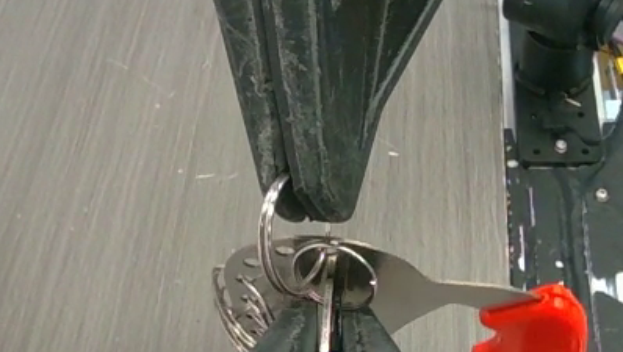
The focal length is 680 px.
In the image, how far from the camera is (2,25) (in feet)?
2.59

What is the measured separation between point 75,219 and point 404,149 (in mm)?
302

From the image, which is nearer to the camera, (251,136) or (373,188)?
(251,136)

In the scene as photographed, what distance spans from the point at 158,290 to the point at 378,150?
226 millimetres

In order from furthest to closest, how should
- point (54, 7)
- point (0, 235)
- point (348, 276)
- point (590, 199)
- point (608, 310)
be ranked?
point (54, 7)
point (0, 235)
point (590, 199)
point (608, 310)
point (348, 276)

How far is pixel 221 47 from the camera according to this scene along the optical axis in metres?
0.72

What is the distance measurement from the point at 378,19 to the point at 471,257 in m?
0.42

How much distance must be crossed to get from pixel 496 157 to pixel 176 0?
15.76 inches

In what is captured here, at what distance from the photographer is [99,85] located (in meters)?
0.71

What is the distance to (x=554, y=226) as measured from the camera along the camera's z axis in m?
0.54

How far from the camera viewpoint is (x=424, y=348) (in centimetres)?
49.7

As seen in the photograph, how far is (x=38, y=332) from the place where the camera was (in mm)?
554

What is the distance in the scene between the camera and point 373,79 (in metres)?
0.14

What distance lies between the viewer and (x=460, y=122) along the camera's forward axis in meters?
0.61

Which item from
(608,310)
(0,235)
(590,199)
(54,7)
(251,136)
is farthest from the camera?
(54,7)

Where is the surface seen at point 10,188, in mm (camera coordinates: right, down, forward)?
(-283, 13, 647)

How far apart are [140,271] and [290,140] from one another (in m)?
0.49

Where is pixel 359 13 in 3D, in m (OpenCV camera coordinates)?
(0.010, -0.032, 0.136)

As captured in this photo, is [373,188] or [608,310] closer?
[608,310]

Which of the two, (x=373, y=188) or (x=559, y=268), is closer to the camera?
(x=559, y=268)

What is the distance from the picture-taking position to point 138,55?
0.73 meters

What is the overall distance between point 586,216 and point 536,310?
1.404 feet

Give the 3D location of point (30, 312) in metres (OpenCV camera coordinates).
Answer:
(-0.234, 0.115, 0.566)
